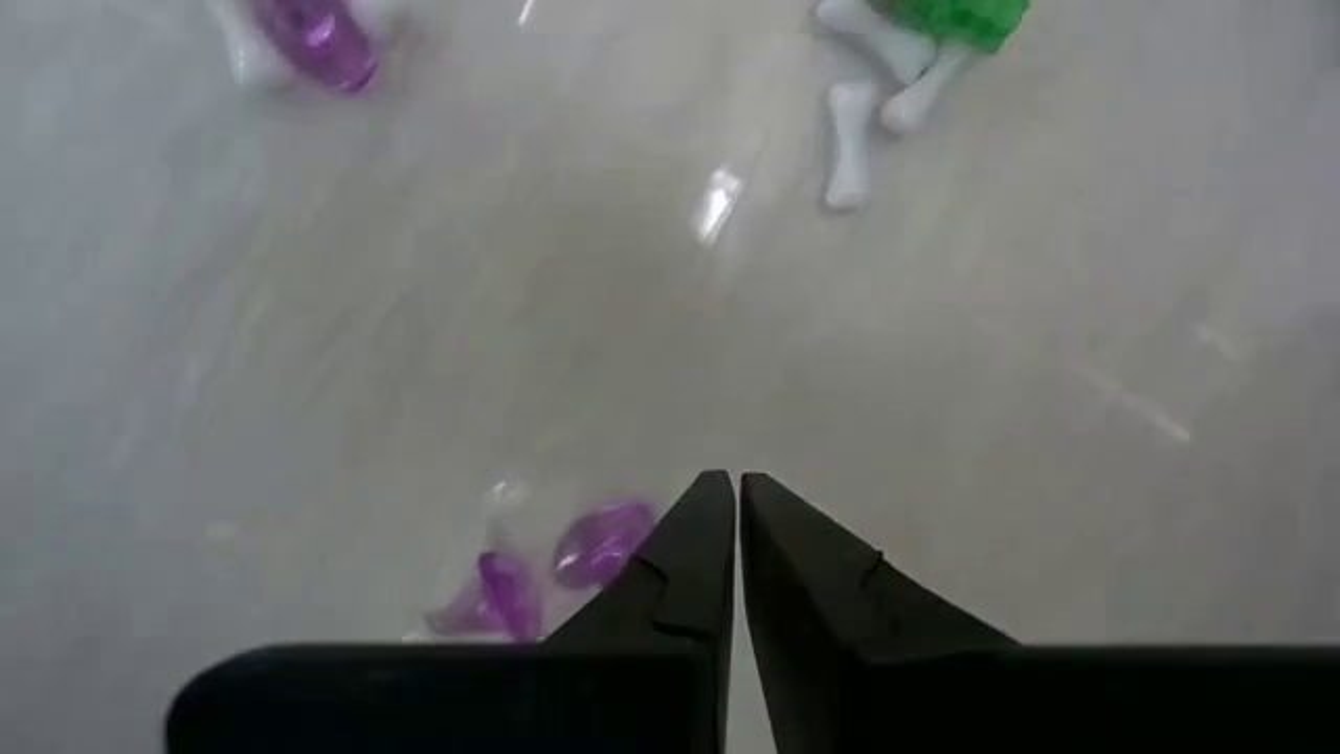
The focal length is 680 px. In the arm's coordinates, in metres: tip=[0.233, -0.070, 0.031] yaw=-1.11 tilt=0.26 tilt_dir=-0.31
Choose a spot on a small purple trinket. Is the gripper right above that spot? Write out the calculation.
Small purple trinket: at (601, 541)
Going straight down, the gripper lands at: (693, 444)
Offset right in the picture ≈ -0.020 m
Offset up in the picture ≈ -0.020 m
Picture right, in the arm's axes = (cos(yaw), sin(yaw)) = (cos(-1.11), sin(-1.11)) = (0.445, -0.896)
Picture up, in the arm's axes = (-sin(yaw), cos(yaw)) = (0.896, 0.445)
Move = offset right × picture right + offset up × picture up = -0.020 × (0.445, -0.896) + (-0.020) × (0.896, 0.445) = (-0.027, 0.009) m
Target = tip + move = (0.233, -0.070) + (-0.027, 0.009) = (0.206, -0.061) m
Length of the move = √((-0.027)² + 0.009²) = 0.028 m
Lined up (within 0.02 m)? 0.028 ≥ 0.02, so no
